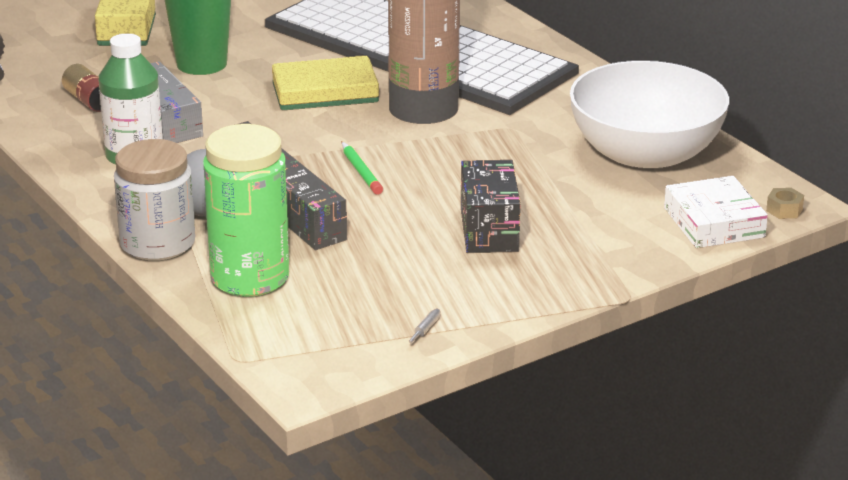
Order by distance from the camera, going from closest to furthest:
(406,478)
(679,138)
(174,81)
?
(679,138) < (174,81) < (406,478)

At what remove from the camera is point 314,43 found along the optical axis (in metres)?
2.313

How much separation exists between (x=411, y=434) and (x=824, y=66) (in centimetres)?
118.6

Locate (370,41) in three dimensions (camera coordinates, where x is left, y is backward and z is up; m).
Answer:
(0.061, -2.287, 0.227)

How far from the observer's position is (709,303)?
242.7 cm

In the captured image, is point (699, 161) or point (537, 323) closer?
point (537, 323)

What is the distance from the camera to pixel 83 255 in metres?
3.571

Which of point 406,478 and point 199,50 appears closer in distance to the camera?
point 199,50

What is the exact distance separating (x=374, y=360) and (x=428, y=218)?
0.821 ft

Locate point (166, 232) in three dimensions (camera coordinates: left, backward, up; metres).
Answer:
(0.242, -1.887, 0.007)

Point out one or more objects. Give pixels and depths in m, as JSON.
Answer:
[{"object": "marker", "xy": [362, 169], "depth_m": 2.040}, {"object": "battery", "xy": [83, 85], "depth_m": 2.164}]

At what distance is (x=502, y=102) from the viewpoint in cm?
216.5

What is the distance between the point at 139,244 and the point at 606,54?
30.97 inches

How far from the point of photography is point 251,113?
2.170 m

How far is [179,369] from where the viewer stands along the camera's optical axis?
3.266 m

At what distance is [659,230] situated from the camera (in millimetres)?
1960

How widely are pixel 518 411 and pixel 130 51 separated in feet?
3.523

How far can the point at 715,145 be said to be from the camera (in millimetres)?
2110
